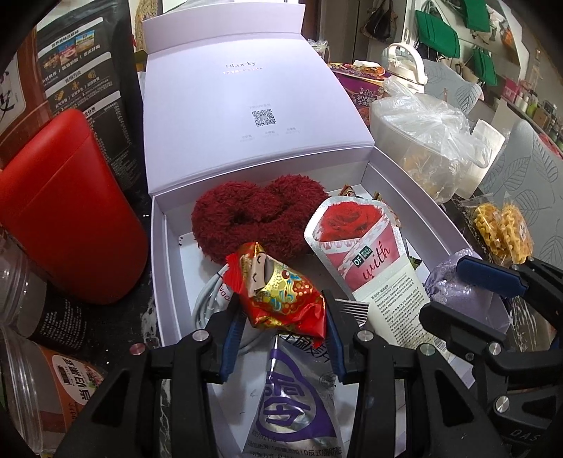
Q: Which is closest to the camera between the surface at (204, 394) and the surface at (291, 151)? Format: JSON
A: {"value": "surface at (204, 394)"}
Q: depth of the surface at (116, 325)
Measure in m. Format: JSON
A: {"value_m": 0.140}
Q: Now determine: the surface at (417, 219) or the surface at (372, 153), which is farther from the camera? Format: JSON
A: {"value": "surface at (372, 153)"}
